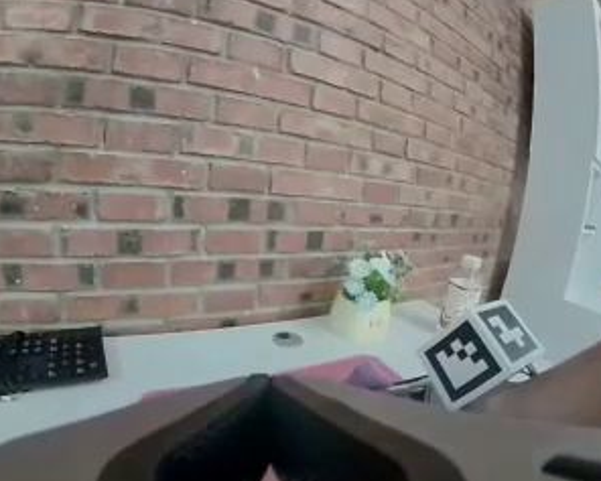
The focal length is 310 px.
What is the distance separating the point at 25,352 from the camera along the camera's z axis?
1.052 ft

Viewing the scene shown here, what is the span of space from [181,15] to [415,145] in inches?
24.26

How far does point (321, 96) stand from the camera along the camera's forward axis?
0.58 m

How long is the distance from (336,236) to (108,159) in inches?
18.94

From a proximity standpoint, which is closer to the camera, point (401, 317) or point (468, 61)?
point (401, 317)

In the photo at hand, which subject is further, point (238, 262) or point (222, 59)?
point (238, 262)

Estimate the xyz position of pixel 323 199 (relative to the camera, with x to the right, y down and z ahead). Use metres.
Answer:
(0.050, -0.086, 0.646)

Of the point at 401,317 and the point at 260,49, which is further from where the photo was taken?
the point at 401,317

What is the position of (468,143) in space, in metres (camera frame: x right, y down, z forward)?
(0.538, -0.305, 0.901)

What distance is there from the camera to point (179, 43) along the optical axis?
41.8 cm

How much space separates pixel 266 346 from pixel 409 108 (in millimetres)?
647

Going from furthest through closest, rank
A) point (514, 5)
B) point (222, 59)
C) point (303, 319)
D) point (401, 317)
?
point (514, 5) > point (401, 317) > point (303, 319) > point (222, 59)

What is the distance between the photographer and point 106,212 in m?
0.43

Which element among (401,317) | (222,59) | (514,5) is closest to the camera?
(222,59)

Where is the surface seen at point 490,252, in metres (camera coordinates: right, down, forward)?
(0.769, 0.052, 1.156)

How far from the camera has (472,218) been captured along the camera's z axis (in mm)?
1007

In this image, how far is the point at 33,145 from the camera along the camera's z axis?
342mm

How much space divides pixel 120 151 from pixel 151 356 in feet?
1.08

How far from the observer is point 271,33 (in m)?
0.49

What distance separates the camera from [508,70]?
3.210ft

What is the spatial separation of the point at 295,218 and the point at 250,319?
23.0 centimetres

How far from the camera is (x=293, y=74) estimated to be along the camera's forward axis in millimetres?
537

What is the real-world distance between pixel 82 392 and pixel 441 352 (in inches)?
16.74
